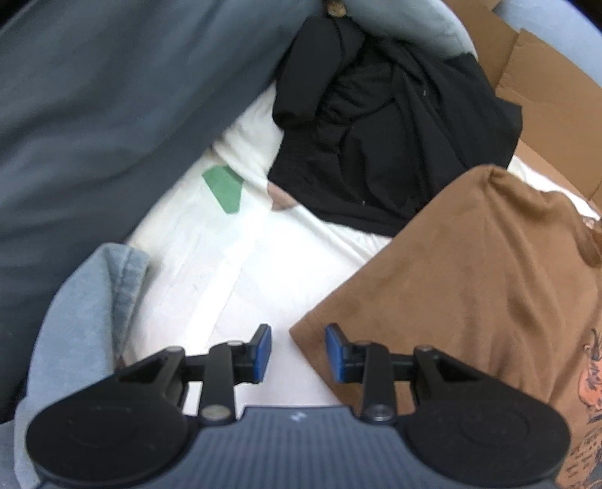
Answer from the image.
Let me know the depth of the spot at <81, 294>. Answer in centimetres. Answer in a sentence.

From the lens, the spot at <81, 294> is about 14 cm away.

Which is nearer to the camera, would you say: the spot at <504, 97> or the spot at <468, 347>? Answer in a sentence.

Of the spot at <468, 347> and the spot at <504, 97>, the one nearer the lens is the spot at <468, 347>.

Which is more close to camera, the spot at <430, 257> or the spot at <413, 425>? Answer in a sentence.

Comparing the spot at <430, 257> with the spot at <413, 425>, the nearer to the camera is the spot at <413, 425>.

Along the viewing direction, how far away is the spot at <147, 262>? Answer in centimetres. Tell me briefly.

The depth of the spot at <147, 262> is 18 cm.

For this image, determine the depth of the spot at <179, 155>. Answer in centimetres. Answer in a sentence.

Seen from the camera, the spot at <179, 155> lies at a depth of 20 cm.

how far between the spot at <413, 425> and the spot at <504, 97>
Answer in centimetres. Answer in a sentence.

The spot at <504, 97> lies at a distance from the spot at <413, 425> of about 55 cm.

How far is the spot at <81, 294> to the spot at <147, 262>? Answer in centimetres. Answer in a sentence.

As the crow flies, the spot at <81, 294> to the spot at <147, 262> is 6 cm.

